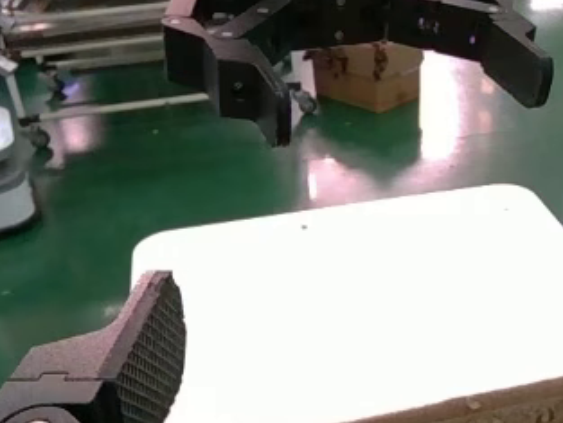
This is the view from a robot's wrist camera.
How do the point at x=342, y=143 and the point at x=400, y=326 compare, which is closer to the camera?
The point at x=400, y=326 is closest.

Now determine: the point at x=542, y=211 or the point at x=8, y=125, which is farther from the camera?
My answer is the point at x=8, y=125.

Estimate the real-world distance between the point at x=270, y=213 and the point at x=8, y=125. Report lengths in millimetres.
It comes to 805 mm.

Is the gap between the camera and the point at x=511, y=420 smaller than 260 mm?
no

What margin of depth does the point at x=270, y=213 have over the point at x=400, y=229, in millimetres?
Close to 1503 mm.

